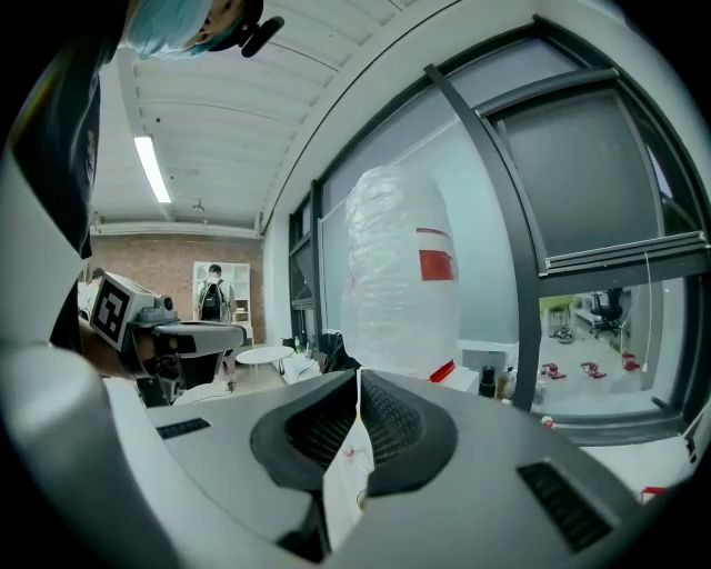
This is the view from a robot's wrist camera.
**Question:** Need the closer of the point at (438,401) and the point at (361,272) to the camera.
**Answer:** Going with the point at (438,401).

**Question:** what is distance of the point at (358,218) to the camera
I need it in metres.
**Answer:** Estimated at 0.374 m.

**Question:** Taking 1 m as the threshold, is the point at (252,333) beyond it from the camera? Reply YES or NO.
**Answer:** YES

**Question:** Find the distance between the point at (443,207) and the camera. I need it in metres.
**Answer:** The camera is 0.353 m from the point at (443,207).

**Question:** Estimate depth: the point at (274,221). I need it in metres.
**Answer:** 2.802 m, roughly.

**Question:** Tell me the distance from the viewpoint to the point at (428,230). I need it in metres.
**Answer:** 0.325 m from the camera.

